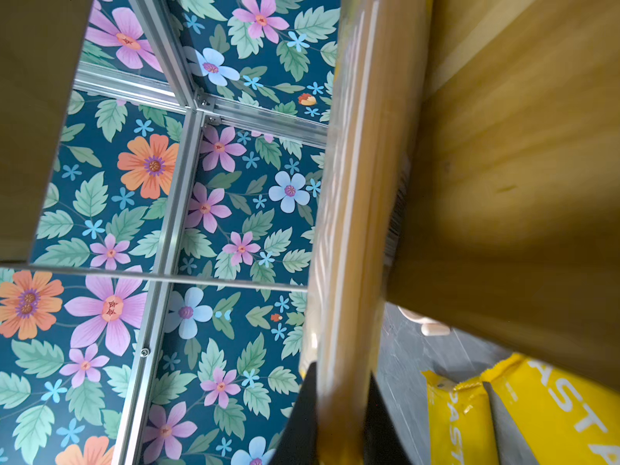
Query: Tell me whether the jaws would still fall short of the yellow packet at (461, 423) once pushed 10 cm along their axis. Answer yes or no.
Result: No
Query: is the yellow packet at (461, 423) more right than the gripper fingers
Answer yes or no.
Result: Yes
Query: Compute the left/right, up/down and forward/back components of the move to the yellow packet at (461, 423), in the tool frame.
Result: 11.3 cm right, 16.8 cm down, 7.1 cm forward
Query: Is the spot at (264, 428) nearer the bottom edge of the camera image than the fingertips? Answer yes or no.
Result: Yes
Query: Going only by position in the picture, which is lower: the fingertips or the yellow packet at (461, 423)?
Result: The yellow packet at (461, 423)
